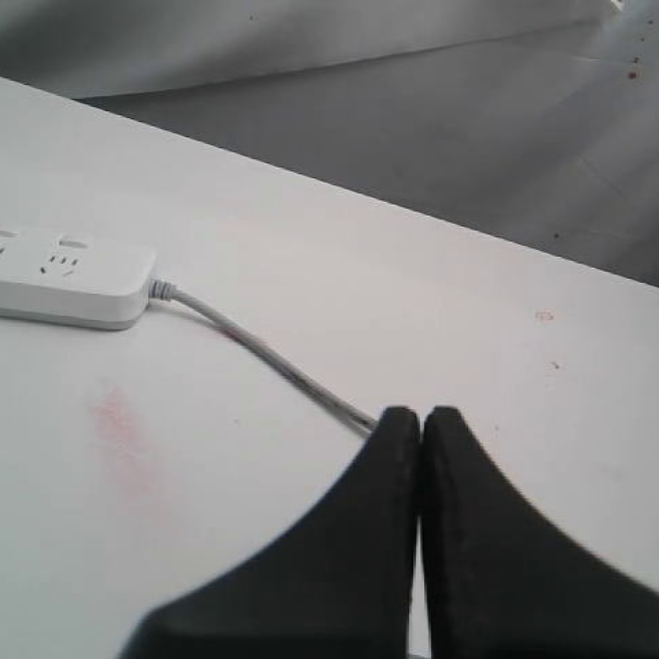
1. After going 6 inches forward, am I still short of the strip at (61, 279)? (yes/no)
yes
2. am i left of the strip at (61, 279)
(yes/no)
no
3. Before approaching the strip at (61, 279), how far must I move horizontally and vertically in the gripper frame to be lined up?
left by 8.2 inches, then down by 2.3 inches
